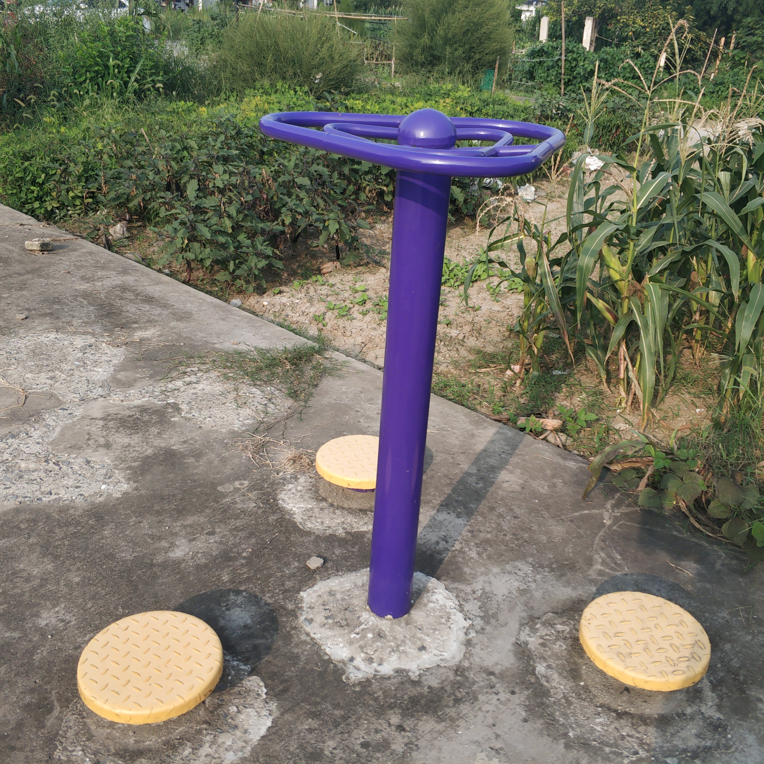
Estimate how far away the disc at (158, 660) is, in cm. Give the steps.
Opposite edges: (77, 666), (223, 665)
Actual span: about 33.4 cm
Span in the image = sqrt((223 - 77)^2 + (666 - 665)^2) = 146 px
Focal length: about 800 px
Depth = focal length * actual span / span in the image = 800 * 33.4 / 146 = 183.0 cm
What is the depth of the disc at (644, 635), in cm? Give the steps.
Opposite edges: (580, 641), (709, 641)
Actual span: about 32.7 cm
Span in the image = 709 - 580 = 129 px
Depth = focal length * actual span / span in the image = 800 * 32.7 / 129 = 202.8 cm
